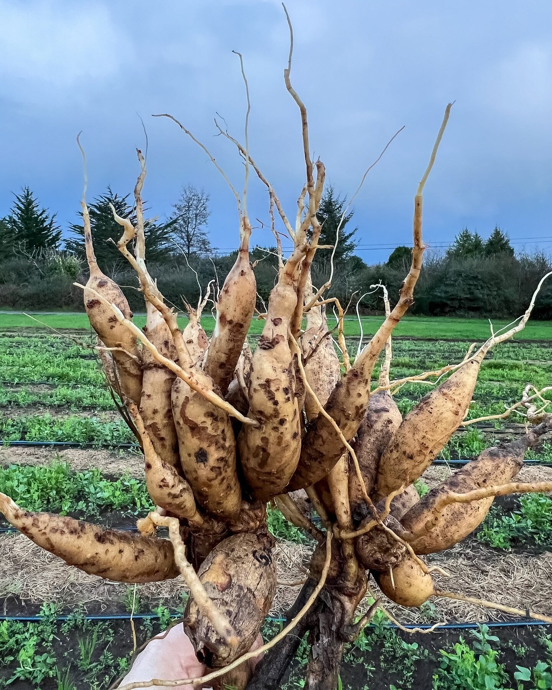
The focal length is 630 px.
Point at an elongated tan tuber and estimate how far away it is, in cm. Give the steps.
Pixel: (107, 317)
Edge pixels: (76, 138), (137, 403)
Apparent size = √((137 - 76)² + (403 - 138)²) = 272 px
Actual size ≈ 15.8 cm
Distance = focal length × actual size / apparent size = 630 × 15.8 / 272 = 36.6 cm
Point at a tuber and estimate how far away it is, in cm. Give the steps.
Pixel: (233, 596)
Edge pixels: (210, 666), (255, 534)
Apparent size = √((255 - 210)² + (666 - 534)²) = 139 px
Actual size ≈ 7.6 cm
Distance = focal length × actual size / apparent size = 630 × 7.6 / 139 = 34.4 cm
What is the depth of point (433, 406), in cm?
39.1
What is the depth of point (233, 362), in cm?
36.6
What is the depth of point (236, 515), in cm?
37.2
